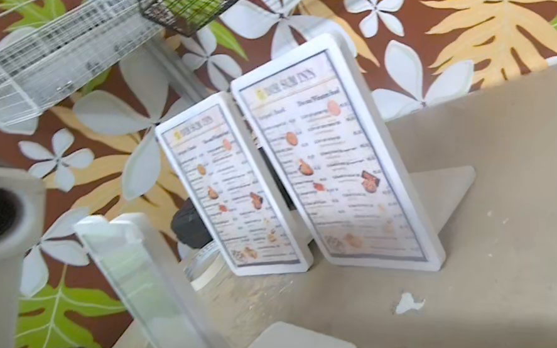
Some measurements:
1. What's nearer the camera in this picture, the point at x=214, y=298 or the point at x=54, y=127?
the point at x=214, y=298
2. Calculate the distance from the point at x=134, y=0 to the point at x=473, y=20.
24.2 inches
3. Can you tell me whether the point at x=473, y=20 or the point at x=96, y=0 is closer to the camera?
the point at x=473, y=20
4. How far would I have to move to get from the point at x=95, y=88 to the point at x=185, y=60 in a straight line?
6.7 inches
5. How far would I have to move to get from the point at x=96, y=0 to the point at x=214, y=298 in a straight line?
22.2 inches
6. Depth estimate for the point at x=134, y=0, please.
33.5 inches
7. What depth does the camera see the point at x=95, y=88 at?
35.0 inches
